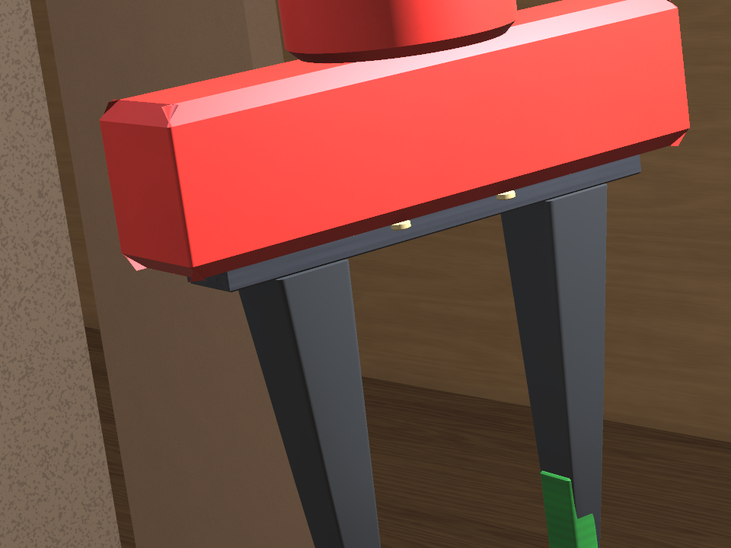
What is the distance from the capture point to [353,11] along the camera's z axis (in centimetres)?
50.1

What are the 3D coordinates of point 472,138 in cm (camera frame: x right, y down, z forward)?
(2.7, -3.4, 52.5)

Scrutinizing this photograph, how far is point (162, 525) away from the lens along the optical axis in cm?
304.3

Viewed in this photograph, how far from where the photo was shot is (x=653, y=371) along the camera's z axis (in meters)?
3.602

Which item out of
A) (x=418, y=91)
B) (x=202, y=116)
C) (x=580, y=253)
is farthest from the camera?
(x=580, y=253)

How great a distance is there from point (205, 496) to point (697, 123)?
1046 mm

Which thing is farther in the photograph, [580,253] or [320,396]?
[580,253]

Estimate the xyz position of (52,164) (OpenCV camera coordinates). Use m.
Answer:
(-0.305, -0.108, 2.043)

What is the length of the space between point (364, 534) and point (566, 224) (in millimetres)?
99

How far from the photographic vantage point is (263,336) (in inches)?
20.49

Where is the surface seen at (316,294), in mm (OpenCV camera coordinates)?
(-12, 5, 510)

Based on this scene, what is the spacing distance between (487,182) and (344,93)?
5.0 cm

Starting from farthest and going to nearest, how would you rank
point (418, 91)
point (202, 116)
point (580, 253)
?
point (580, 253) → point (418, 91) → point (202, 116)

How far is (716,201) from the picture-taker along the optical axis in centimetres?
340.1

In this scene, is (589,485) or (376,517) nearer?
(376,517)

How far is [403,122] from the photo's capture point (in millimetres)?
512

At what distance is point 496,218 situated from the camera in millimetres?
3805

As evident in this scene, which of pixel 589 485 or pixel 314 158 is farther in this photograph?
pixel 589 485

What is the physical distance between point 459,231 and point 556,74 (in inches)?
131.95

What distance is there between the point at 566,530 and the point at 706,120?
2.860 m

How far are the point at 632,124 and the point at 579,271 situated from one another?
0.042 metres

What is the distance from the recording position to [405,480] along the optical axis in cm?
353.9

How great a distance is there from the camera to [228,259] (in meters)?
0.488
